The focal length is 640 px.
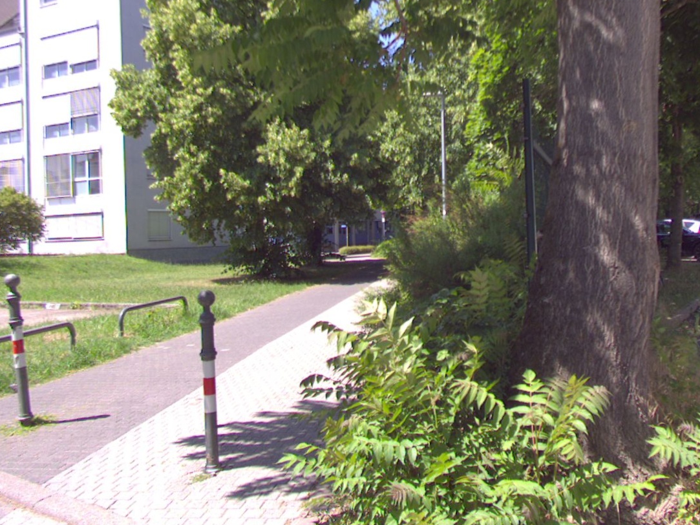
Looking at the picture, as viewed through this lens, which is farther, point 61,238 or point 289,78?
point 61,238

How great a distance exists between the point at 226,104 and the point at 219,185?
2.18m

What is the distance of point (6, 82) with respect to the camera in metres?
36.5

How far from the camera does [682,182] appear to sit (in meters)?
15.2

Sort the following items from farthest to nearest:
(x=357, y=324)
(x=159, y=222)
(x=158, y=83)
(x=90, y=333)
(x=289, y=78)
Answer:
(x=159, y=222)
(x=158, y=83)
(x=357, y=324)
(x=90, y=333)
(x=289, y=78)

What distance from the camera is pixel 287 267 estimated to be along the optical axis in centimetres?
2035

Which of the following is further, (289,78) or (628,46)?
(289,78)

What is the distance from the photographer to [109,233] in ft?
108

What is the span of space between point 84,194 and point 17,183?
16.7 feet

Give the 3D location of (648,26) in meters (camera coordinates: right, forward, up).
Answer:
(1.30, 2.65, 0.99)

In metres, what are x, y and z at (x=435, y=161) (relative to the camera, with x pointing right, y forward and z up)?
(2.39, 17.66, 2.73)

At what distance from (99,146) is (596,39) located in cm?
3350

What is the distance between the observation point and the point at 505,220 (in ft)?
19.7

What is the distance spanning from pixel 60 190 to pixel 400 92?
34.5m

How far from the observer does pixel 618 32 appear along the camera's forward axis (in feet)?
8.79

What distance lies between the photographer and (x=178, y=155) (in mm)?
17488

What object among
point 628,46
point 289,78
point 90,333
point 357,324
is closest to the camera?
point 628,46

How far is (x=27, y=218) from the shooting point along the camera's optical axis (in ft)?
101

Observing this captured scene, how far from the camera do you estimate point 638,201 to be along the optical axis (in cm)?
265

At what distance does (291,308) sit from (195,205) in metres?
6.88

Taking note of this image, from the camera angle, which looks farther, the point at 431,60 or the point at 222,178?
the point at 222,178

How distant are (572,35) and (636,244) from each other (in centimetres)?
99

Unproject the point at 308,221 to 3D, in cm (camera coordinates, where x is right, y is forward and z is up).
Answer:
(-115, 1838, 114)
